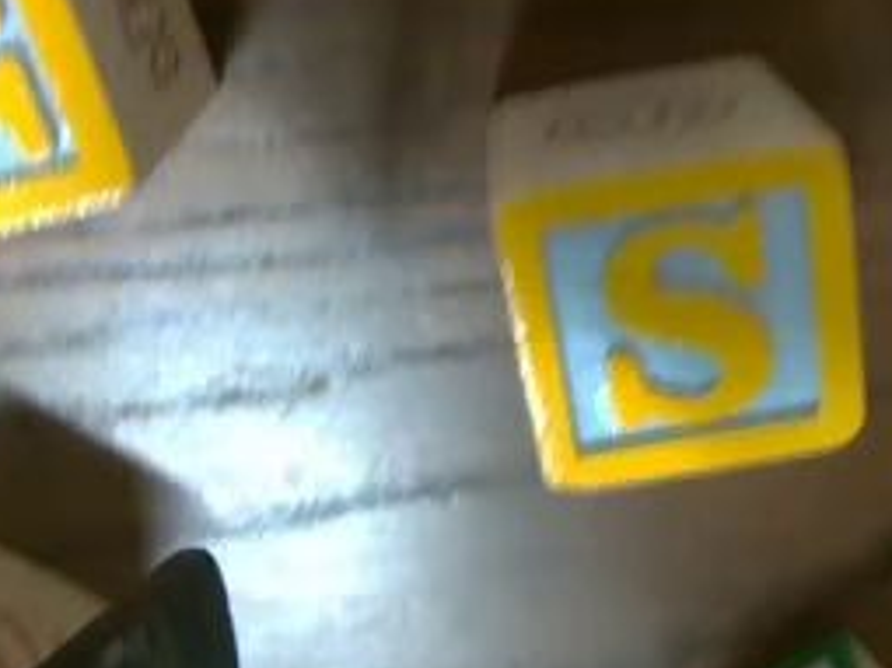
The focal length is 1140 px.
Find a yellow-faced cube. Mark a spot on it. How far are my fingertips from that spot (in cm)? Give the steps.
Where the fingertips would meet: pixel (557, 629), depth ≈ 9.5 cm
Yellow-faced cube: pixel (666, 169), depth ≈ 9.5 cm
Forward = object depth - fingertip depth = 9.5 - 9.5 = 0.0 cm
Right of the fingertips ≈ 0.9 cm
Down from the fingertips ≈ -3.8 cm
Total distance = sqrt(forward^2 + right^2 + down^2) = sqrt(0.0^2 + 0.9^2 + (-3.8)^2) = 3.9 cm
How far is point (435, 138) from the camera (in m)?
0.12
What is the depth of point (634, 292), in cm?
9.9
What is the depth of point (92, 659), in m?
0.07
